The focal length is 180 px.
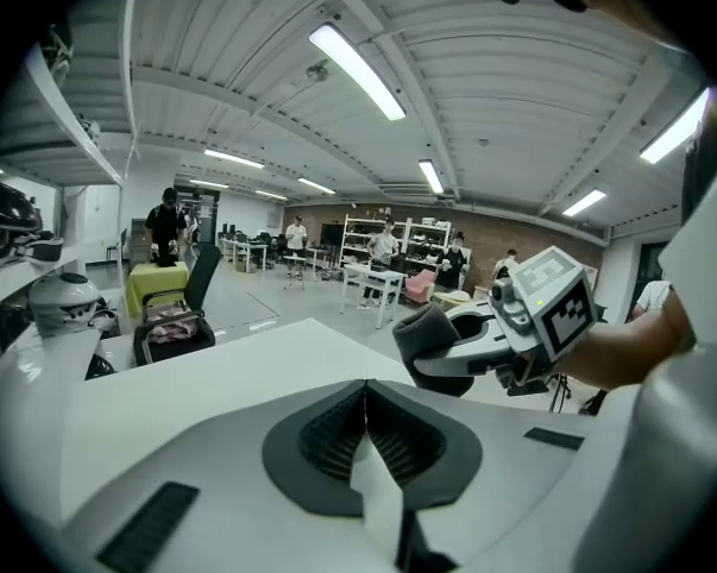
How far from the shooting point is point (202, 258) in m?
0.98

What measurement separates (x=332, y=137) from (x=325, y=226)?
2.68 metres

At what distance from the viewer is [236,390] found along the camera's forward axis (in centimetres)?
31.9

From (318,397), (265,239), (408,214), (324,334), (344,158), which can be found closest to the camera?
(318,397)

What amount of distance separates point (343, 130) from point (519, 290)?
332.8 cm

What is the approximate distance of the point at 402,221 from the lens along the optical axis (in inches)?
176.79

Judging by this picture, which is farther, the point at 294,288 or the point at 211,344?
the point at 294,288

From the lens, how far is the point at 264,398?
0.32m

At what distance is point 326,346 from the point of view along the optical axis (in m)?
0.57

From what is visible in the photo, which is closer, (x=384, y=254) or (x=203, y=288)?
(x=203, y=288)

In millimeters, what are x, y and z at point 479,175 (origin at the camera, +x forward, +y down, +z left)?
(2702, -2121, -2277)

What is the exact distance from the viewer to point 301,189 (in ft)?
16.54

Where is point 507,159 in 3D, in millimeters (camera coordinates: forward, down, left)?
(1944, -1968, -2266)

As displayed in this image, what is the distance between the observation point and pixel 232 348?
0.45 metres

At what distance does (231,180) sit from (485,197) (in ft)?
22.48

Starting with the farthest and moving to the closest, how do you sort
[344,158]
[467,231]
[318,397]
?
[467,231], [344,158], [318,397]

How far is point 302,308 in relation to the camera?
2.80 metres

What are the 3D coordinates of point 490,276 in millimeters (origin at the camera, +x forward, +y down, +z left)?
(3611, -248, -3057)

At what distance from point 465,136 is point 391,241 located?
2.11 meters

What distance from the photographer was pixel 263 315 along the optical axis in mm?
2337

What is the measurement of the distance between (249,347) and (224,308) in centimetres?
243.7

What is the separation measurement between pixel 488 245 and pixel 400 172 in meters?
2.60

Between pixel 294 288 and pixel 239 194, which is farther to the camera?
pixel 239 194
